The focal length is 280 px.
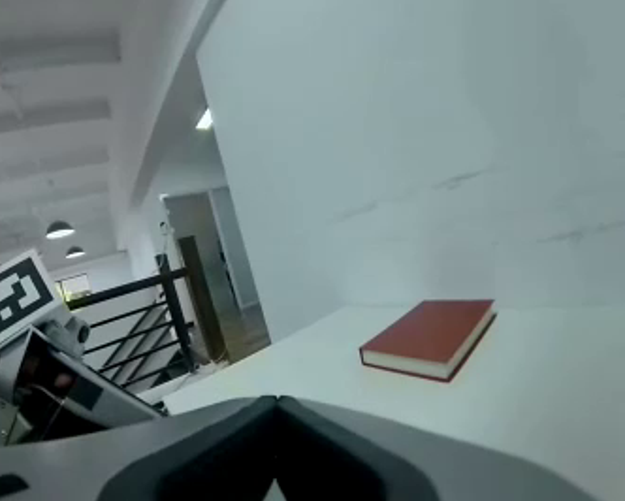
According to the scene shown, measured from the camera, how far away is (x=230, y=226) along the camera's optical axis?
484.2cm

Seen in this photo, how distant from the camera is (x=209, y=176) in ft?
15.348

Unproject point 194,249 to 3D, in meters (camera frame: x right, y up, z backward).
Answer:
(-0.979, 0.013, -2.241)

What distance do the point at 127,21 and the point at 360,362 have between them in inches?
130.90

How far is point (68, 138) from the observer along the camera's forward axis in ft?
11.276

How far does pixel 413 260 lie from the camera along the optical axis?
2.244ft

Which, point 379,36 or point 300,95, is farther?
point 300,95

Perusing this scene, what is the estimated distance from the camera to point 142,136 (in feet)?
7.015

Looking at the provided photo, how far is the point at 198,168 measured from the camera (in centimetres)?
457.5

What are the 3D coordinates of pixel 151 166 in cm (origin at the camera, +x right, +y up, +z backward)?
(-161.1, 87.4, -255.2)

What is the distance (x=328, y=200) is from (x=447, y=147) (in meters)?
0.376

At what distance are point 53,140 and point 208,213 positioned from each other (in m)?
2.893

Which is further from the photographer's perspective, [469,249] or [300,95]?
[300,95]

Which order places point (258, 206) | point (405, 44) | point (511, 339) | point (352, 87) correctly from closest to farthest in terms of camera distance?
1. point (511, 339)
2. point (405, 44)
3. point (352, 87)
4. point (258, 206)

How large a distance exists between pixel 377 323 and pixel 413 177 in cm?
34.6

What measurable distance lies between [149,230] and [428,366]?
4562mm

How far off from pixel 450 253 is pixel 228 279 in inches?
185.11

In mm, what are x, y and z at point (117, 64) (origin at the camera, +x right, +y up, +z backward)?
(-2103, 2129, -2425)

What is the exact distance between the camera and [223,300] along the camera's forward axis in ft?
15.956

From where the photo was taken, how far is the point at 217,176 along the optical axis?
4743 mm

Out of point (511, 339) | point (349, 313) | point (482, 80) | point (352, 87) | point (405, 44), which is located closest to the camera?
point (511, 339)

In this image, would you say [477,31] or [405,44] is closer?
[477,31]

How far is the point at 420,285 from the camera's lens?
2.231 ft
